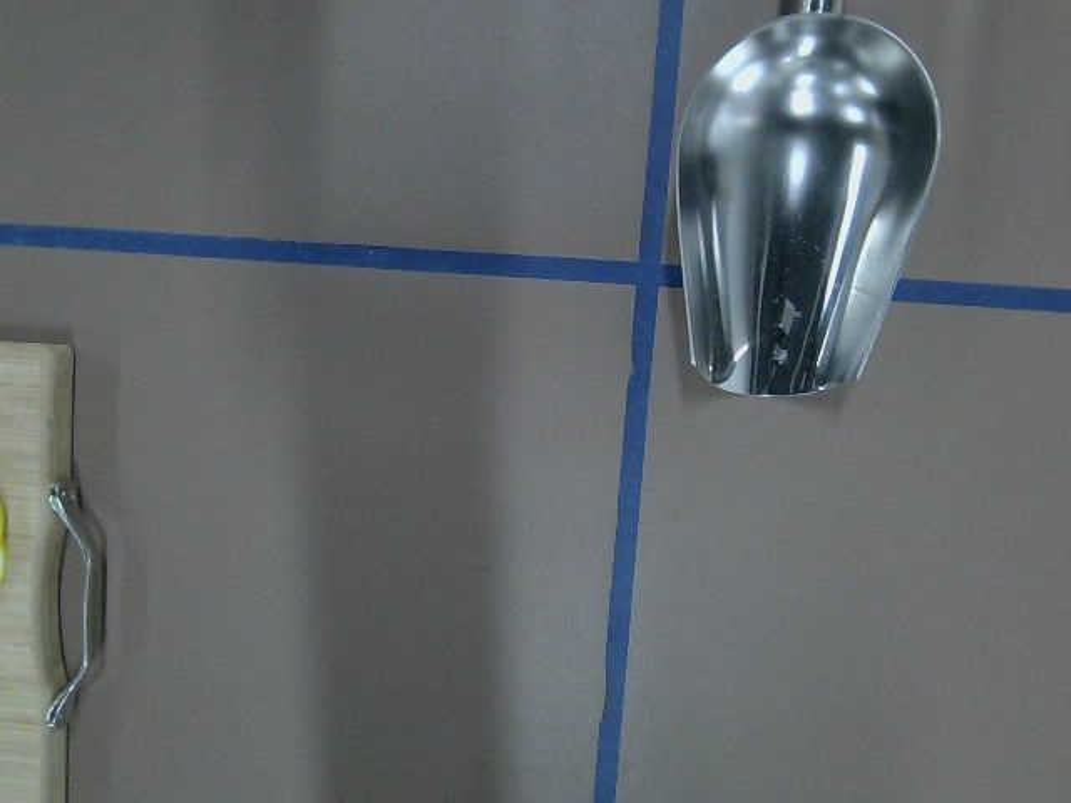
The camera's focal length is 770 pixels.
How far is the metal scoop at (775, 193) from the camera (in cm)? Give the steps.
Physical size ≈ 9.4 cm
Opposite edges: (678, 161), (910, 238)
Apparent size = √((910 − 678)² + (238 − 161)²) = 244 px
Distance from the camera = focal length × physical size ÷ apparent size = 770 × 9.4 ÷ 244 = 29.7 cm
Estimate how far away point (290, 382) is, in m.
0.353
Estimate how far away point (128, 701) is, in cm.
37.0
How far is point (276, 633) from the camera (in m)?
0.363
